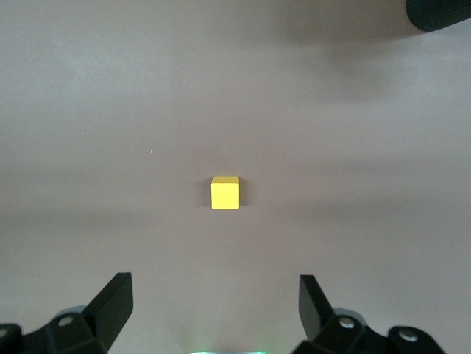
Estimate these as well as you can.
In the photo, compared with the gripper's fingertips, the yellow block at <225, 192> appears higher.
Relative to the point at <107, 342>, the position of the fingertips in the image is higher.
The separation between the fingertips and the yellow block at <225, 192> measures 33.9 cm.
